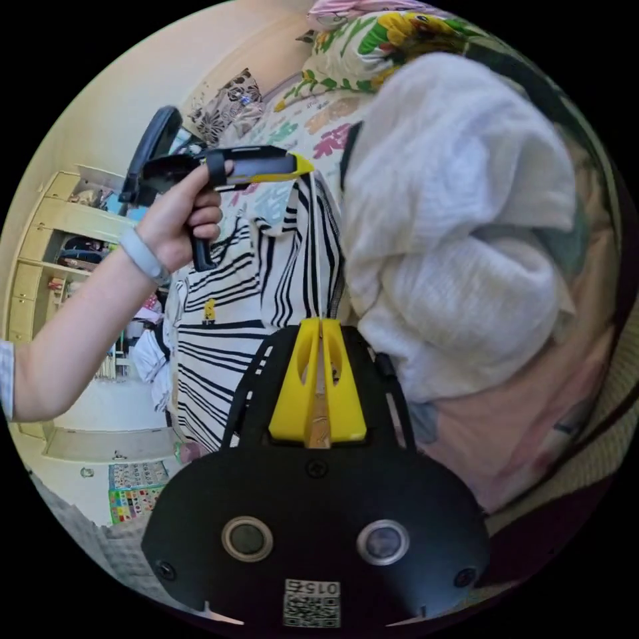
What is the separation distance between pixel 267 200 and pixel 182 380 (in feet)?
1.920

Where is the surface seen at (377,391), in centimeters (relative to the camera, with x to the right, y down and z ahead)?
(2.3, 2.7, 7.2)

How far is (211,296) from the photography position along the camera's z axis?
1.362ft

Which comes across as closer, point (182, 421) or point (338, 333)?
point (338, 333)

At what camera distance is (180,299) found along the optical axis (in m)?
0.622

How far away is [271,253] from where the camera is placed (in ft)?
0.965

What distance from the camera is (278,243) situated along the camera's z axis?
11.30 inches

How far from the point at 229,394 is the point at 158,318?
127.1 cm

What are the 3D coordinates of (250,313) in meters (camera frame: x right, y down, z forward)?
(-0.123, -0.021, 0.309)

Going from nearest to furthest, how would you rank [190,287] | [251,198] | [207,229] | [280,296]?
[207,229], [280,296], [251,198], [190,287]

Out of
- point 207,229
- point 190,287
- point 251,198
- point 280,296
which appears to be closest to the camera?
point 207,229

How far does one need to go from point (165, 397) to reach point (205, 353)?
1.732 ft

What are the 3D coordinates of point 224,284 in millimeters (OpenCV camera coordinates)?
(-217, -90, 379)

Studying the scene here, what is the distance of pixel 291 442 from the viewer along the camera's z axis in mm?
58

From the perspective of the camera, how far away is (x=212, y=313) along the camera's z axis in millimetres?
402

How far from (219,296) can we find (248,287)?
11.8cm

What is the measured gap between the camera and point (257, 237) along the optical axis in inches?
12.74

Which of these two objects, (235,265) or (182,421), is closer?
(235,265)

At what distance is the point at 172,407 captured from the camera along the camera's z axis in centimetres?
58.9

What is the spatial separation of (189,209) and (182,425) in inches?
27.24

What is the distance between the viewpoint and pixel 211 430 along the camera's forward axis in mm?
358

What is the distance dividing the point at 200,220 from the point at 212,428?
0.425m
